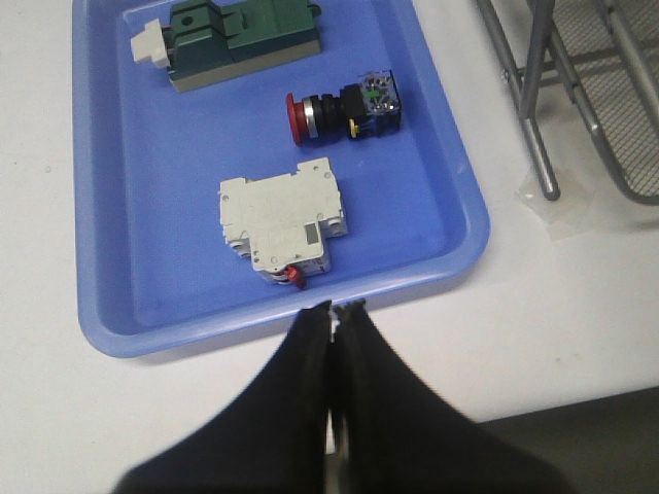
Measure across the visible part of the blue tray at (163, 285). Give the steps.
Real size ≈ 26.7 cm
Opposite edges: (75, 178), (470, 170)
Apparent size = √((470 - 75)² + (178 - 170)²) = 395 px
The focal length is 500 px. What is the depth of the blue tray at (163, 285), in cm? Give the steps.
Depth = focal length · real size / apparent size = 500 · 26.7 / 395 = 33.8 cm
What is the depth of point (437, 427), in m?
0.07
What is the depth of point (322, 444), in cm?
8.7
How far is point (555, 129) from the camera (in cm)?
35.1
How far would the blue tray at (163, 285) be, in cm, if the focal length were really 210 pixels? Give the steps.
Depth = focal length · real size / apparent size = 210 · 26.7 / 395 = 14.2 cm
